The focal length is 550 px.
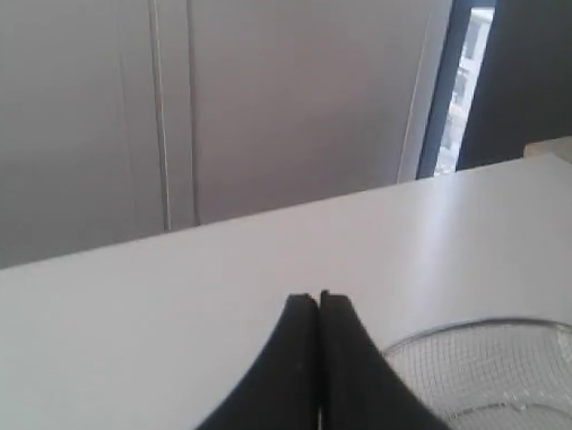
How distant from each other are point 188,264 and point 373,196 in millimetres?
293

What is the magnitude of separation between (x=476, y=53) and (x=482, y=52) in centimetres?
1.2

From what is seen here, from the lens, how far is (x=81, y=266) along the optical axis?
656 millimetres

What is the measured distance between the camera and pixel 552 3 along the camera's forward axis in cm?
101.8

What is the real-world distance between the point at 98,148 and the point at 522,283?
60.8 cm

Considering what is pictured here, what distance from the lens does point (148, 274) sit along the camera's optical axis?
0.645 metres

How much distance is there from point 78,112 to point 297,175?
0.398 meters

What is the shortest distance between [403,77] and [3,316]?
760 millimetres

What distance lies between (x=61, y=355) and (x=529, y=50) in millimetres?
981

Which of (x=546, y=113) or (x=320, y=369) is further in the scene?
(x=546, y=113)

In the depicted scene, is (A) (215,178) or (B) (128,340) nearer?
(B) (128,340)

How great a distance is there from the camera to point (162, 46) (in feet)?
2.639

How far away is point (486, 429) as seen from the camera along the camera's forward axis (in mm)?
475

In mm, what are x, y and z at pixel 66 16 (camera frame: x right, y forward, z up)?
(-285, 731, 258)

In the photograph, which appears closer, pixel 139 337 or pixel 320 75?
pixel 139 337

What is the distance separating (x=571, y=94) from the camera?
1.085 meters

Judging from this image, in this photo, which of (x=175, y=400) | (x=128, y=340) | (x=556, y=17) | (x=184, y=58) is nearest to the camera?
(x=175, y=400)

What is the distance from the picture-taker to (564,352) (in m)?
0.494

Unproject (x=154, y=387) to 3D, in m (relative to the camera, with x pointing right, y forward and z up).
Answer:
(-0.118, 0.517, -0.154)

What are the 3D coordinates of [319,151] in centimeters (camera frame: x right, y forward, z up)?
(6.2, 102.5, 11.9)

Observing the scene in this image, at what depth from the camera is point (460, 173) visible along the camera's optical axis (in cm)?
87.9

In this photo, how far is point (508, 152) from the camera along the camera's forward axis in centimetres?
118.6

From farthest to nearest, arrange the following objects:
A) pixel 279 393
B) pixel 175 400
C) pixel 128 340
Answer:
pixel 128 340 → pixel 175 400 → pixel 279 393
